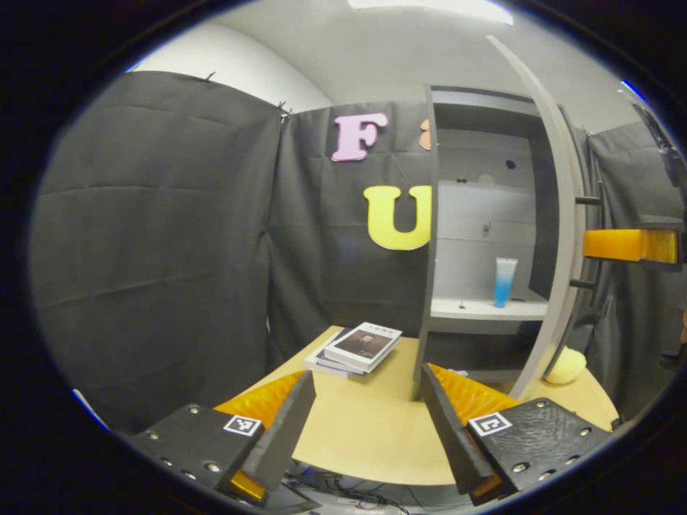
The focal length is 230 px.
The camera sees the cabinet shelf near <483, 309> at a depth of 46.9 centimetres.
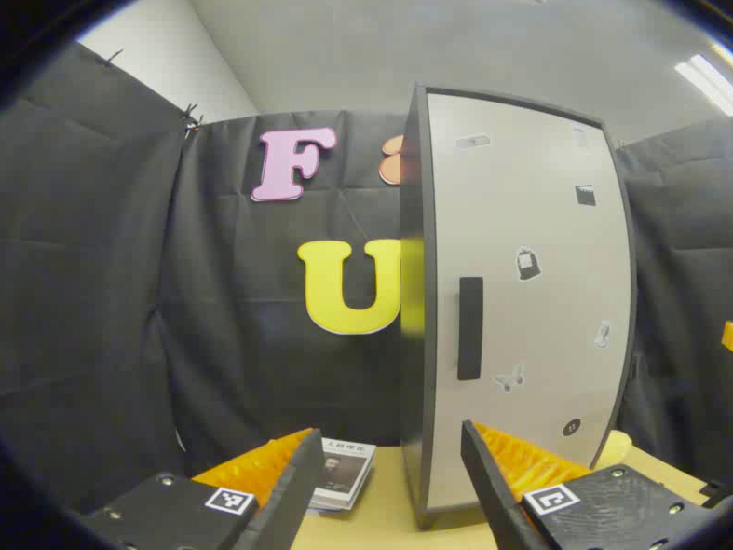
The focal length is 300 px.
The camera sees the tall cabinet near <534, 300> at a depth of 36.9 centimetres.
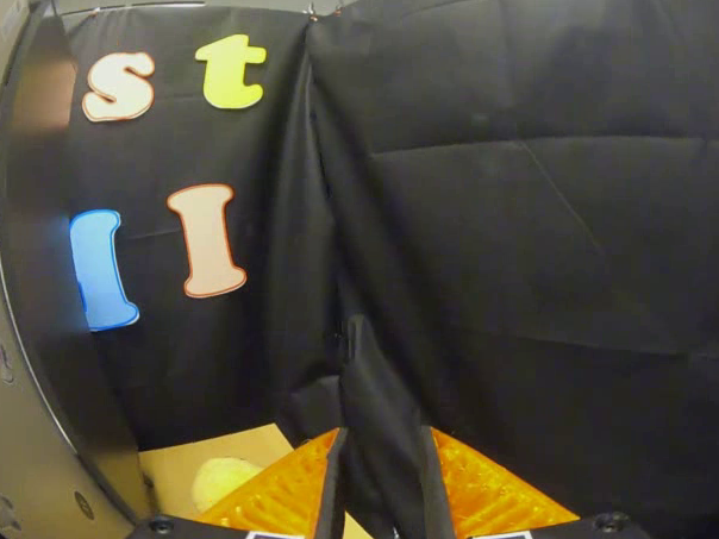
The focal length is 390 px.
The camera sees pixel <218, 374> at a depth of 92.7 centimetres.
